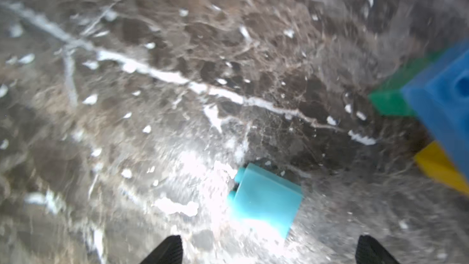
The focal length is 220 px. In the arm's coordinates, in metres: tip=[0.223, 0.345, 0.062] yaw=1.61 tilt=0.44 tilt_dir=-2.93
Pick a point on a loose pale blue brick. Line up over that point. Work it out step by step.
Loose pale blue brick: pixel (264, 199)
Where the gripper would land: (272, 209)
Error right in the image: about -0.005 m
Error up in the image: about 0.006 m
Image right, in the arm's axes = (cos(yaw), sin(yaw)) = (cos(1.61), sin(1.61)) = (-0.039, 0.999)
Image up, in the arm's axes = (-sin(yaw), cos(yaw)) = (-0.999, -0.039)
Move = error right * image right + error up * image up = -0.005 * (-0.039, 0.999) + 0.006 * (-0.999, -0.039) = (-0.006, -0.005) m
Goal = tip + move = (0.223, 0.345) + (-0.006, -0.005) = (0.217, 0.340) m
Distance to move = sqrt((-0.006)^2 + (-0.005)^2) = 0.008 m
Lined up to begin with (within 0.02 m)? 0.008 < 0.02, so yes
